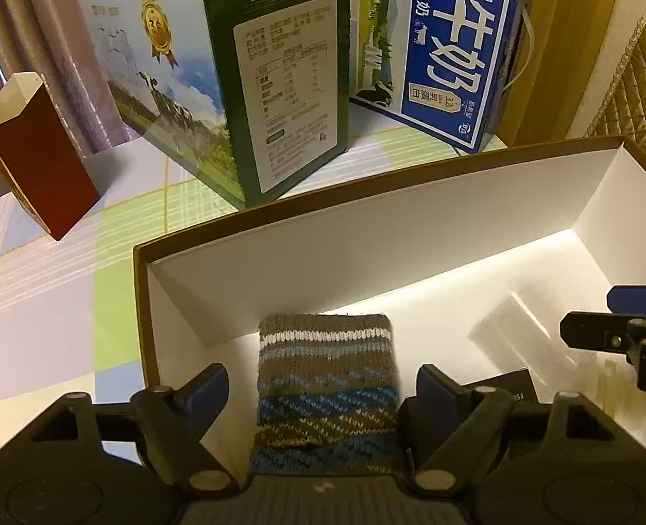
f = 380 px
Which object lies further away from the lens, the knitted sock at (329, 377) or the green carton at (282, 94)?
green carton
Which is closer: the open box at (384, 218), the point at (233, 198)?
open box at (384, 218)
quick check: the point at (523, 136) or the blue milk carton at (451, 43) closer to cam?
blue milk carton at (451, 43)
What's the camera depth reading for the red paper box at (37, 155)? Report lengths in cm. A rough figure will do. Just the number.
26
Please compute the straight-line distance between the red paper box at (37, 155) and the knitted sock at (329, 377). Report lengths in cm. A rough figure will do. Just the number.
30
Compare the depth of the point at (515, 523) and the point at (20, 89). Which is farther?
point at (20, 89)
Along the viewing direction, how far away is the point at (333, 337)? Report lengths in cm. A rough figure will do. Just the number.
24
